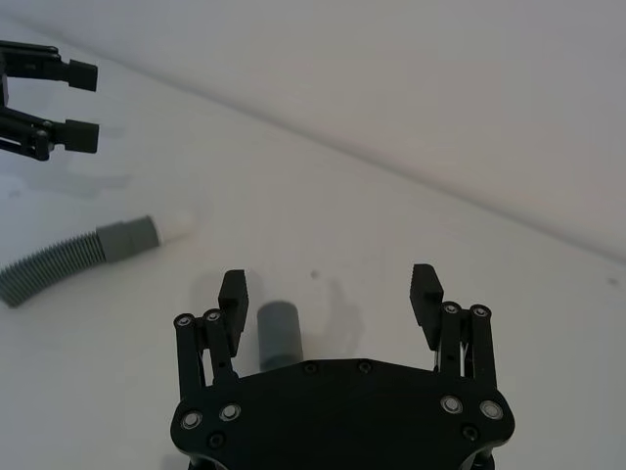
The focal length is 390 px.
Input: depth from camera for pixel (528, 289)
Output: 31.6 cm
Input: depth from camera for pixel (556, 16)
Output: 26.5 cm
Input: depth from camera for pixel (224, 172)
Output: 34.4 cm
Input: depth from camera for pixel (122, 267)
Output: 26.9 cm
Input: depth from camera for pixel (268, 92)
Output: 40.3 cm
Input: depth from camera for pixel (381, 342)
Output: 26.7 cm
